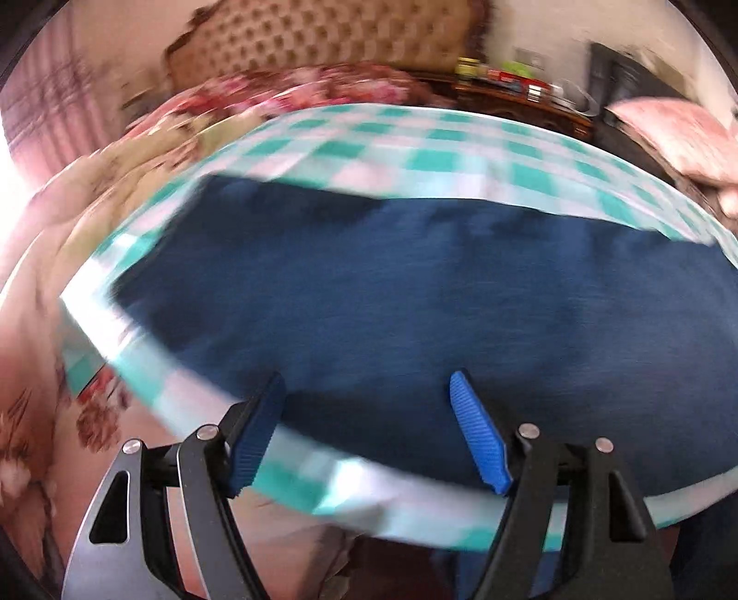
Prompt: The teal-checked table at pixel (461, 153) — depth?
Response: 28.7 centimeters

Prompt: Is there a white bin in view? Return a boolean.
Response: False

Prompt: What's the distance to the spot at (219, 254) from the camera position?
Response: 18.6 centimeters

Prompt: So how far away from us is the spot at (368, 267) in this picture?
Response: 16.9 centimeters

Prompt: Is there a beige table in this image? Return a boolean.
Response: False

